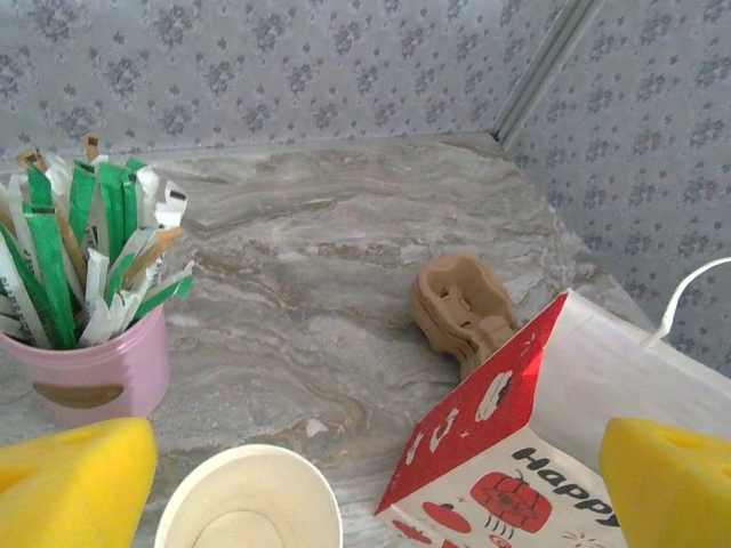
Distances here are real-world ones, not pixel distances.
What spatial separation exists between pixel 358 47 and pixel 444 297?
1.283 ft

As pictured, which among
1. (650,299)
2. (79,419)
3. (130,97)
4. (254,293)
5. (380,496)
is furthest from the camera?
(650,299)

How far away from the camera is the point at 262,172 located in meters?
0.653

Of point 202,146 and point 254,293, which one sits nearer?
point 254,293

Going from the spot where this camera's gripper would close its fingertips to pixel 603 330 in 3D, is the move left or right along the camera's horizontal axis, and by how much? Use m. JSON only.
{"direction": "right", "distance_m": 0.153}

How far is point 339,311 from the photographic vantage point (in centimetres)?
54.7

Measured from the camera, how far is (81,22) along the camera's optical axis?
47.3 cm

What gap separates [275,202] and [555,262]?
1.506 ft

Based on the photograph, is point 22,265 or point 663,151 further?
point 663,151

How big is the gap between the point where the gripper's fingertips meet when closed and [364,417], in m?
0.400

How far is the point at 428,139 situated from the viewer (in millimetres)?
848

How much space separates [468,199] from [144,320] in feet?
1.926

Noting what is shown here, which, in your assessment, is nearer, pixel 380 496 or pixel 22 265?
pixel 22 265

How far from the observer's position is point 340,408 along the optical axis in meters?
0.473

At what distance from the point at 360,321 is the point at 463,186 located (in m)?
0.362

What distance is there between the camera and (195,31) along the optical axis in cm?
53.3

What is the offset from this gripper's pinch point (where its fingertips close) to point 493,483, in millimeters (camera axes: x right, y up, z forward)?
(72, -89, 172)

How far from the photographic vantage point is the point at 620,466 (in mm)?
86

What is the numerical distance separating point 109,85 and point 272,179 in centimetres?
22.7

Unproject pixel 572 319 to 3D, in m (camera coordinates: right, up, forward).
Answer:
(0.135, -0.030, 0.299)

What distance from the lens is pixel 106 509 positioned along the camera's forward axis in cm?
7.9

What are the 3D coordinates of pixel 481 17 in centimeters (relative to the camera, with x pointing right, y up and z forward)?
(17.8, 41.4, 71.6)

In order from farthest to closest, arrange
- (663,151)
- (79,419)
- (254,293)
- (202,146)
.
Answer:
(663,151), (202,146), (254,293), (79,419)

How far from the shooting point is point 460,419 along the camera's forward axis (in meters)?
0.328

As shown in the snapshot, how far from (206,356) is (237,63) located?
386 millimetres

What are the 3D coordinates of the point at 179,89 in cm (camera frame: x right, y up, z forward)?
(-25.0, 24.2, 58.0)

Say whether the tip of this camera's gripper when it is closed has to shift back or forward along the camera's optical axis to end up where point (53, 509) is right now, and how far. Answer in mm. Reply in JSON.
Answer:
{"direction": "back", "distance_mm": 27}
